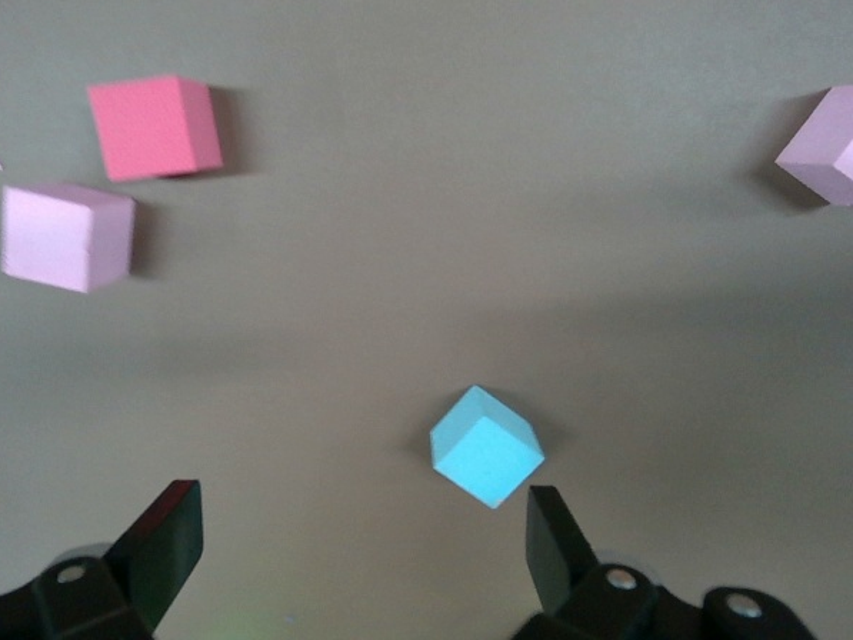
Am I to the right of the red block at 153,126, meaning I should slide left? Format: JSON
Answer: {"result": true}
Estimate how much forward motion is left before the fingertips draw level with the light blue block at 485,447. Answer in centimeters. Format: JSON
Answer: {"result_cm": 25.2}
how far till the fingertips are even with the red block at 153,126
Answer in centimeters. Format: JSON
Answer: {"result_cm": 21.1}
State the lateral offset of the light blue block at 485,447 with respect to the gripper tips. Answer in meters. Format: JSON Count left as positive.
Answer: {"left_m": -0.074}
